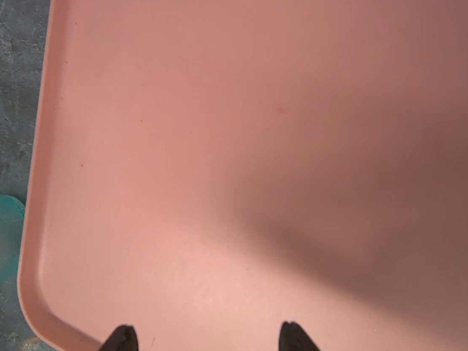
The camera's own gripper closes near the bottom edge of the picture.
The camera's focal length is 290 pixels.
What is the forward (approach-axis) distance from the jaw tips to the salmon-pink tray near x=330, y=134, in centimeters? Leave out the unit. 6.6
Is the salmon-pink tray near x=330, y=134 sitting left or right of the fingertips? right
